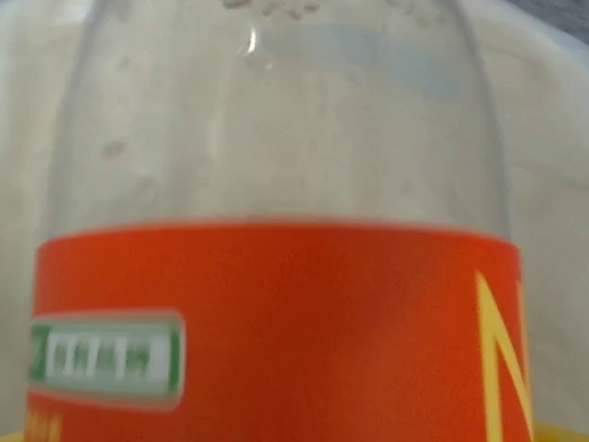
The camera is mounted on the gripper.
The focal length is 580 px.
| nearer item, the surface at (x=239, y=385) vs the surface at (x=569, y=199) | the surface at (x=239, y=385) |
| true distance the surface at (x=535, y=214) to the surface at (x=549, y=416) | 73 millimeters |
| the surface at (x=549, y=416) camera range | 211 millimeters |
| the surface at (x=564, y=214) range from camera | 194 millimeters |
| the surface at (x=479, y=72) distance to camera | 198 millimeters |
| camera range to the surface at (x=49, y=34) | 207 millimeters |
